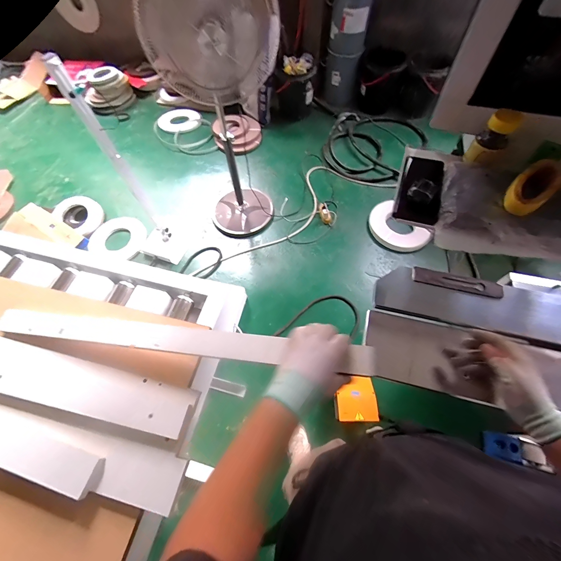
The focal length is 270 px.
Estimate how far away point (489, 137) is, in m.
0.505
